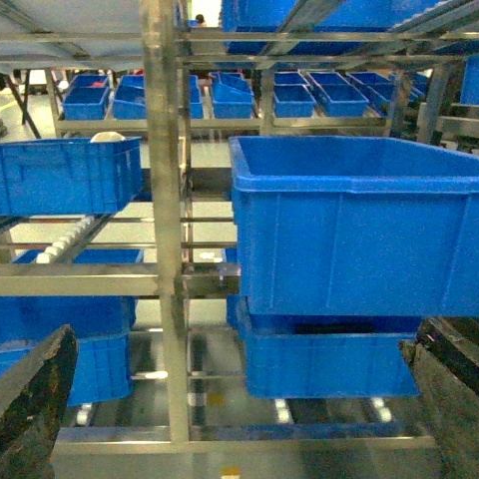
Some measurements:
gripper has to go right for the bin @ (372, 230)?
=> Yes.
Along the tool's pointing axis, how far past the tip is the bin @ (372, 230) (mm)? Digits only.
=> 309
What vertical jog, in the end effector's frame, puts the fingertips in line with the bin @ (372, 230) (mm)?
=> 133 down
